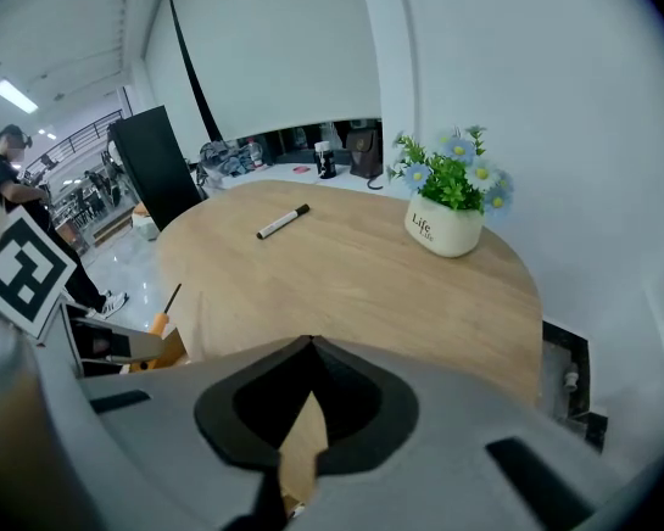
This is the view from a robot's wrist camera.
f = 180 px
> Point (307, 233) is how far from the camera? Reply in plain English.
Maybe 0.359 m.
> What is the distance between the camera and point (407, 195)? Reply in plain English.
Looks like 0.531 m.
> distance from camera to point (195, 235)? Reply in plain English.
Somewhere near 0.424 m.
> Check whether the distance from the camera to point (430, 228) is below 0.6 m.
yes
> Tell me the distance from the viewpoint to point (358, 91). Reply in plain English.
Somewhere near 0.478 m.
